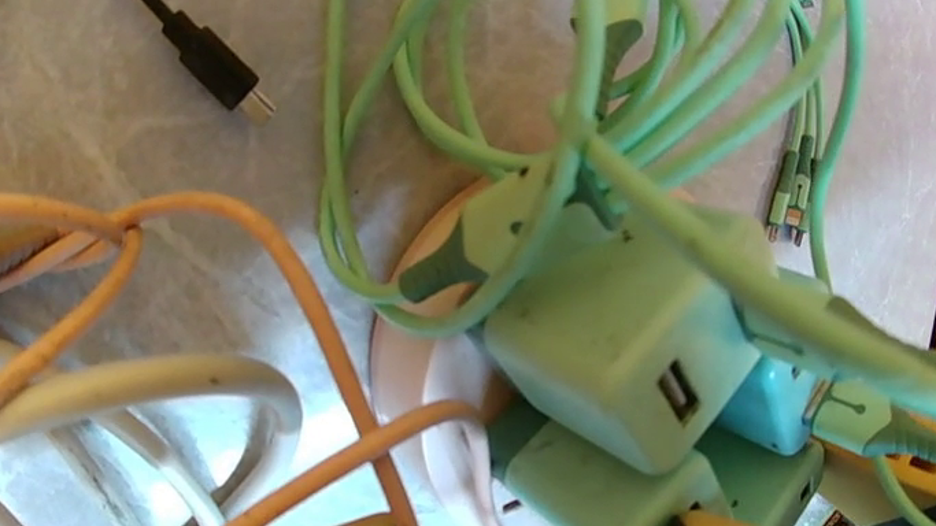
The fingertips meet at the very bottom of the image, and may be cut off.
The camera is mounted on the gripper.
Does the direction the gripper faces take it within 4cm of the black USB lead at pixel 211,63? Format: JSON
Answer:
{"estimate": false}
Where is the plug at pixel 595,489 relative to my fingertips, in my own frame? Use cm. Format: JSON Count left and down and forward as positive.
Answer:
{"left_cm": -0.9, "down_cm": -0.6, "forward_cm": 0.3}
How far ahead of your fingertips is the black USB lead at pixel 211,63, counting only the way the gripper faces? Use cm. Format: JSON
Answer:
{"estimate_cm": 3.9}
